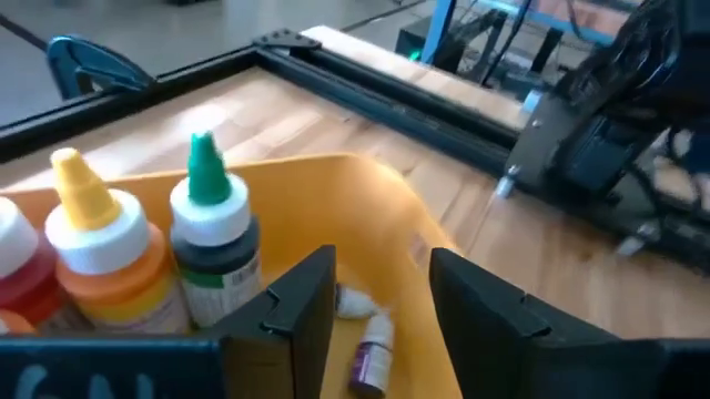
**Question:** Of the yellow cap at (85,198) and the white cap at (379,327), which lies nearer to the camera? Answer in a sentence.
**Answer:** Pretty sure it's the yellow cap.

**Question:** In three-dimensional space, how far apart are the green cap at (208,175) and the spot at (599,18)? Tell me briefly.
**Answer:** Roughly 55.7 inches.

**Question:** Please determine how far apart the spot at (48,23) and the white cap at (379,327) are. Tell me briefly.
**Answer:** Approximately 129.9 inches.

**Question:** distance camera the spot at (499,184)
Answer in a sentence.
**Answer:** I'd estimate 12.7 inches.

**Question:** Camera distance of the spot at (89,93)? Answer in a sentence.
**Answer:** It's about 12.9 inches away.

